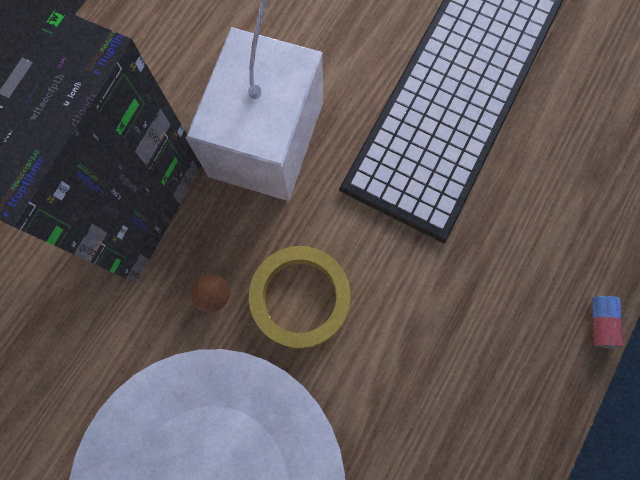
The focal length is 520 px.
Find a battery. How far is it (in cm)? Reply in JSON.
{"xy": [607, 321], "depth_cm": 52.3}
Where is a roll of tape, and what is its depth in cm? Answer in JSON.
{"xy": [283, 262], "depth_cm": 54.0}
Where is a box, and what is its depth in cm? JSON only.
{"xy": [91, 147], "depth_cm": 38.0}
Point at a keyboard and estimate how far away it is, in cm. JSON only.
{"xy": [448, 111], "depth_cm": 58.9}
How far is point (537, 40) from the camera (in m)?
0.61
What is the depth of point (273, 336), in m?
0.52
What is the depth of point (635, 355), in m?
0.70
